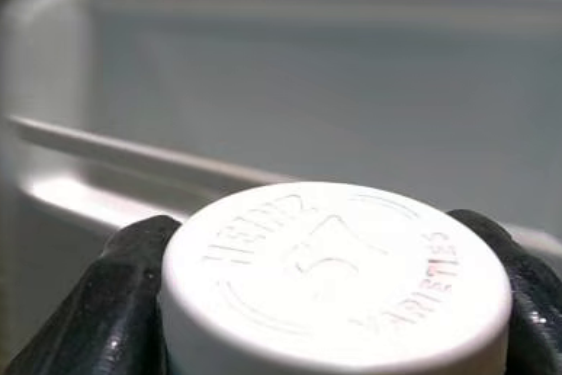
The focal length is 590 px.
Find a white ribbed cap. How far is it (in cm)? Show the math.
Pixel: (334, 314)
Endpoints: (164, 329), (502, 362)
Size in pixels = sqrt((502 - 164)^2 + (362 - 329)^2) = 340 px
Physical size ≈ 3.6 cm
Distance = focal length * physical size / size in pixels = 590 * 3.6 / 340 = 6.2 cm
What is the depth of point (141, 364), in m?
0.061
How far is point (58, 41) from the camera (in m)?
0.370
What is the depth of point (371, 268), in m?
0.066
